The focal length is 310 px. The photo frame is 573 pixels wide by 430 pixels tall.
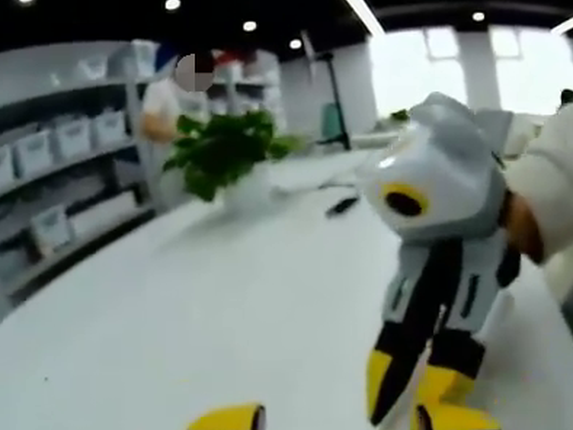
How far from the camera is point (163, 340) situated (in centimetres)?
33.0

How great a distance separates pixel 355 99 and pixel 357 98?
3.6 cm

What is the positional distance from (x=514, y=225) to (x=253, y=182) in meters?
0.689

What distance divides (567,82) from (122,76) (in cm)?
615.8

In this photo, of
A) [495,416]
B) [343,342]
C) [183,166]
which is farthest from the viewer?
[183,166]

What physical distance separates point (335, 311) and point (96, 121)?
90.13 inches

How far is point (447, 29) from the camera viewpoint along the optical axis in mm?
4033

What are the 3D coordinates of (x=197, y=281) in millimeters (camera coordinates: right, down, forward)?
(-146, 102, 479)

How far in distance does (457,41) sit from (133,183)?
16.738 ft

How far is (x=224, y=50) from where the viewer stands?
398.6cm

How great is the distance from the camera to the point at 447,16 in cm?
393.6

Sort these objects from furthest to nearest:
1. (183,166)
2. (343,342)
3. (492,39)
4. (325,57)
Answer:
(492,39), (325,57), (183,166), (343,342)

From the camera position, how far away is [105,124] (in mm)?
1952

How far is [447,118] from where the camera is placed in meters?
0.144

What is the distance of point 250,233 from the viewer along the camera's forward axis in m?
0.655

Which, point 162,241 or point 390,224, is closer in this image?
point 390,224

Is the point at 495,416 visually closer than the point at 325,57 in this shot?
Yes

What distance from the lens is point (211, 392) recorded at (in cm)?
23.1

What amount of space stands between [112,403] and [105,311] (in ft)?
0.850

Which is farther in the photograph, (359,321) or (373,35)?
(373,35)

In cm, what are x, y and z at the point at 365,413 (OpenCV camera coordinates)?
(5.1, 13.5, 17.5)

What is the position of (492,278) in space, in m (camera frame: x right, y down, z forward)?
(0.110, 0.031, 0.138)

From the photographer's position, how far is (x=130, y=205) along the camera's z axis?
2.459m
